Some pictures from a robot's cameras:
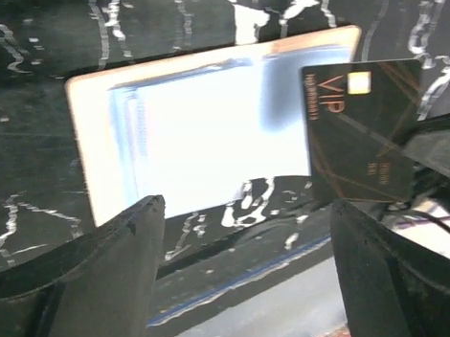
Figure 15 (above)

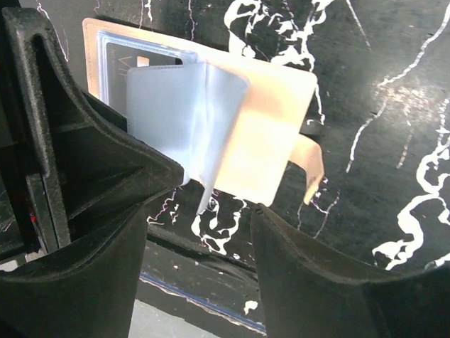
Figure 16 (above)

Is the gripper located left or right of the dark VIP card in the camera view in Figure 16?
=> Right
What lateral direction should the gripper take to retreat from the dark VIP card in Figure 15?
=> Left
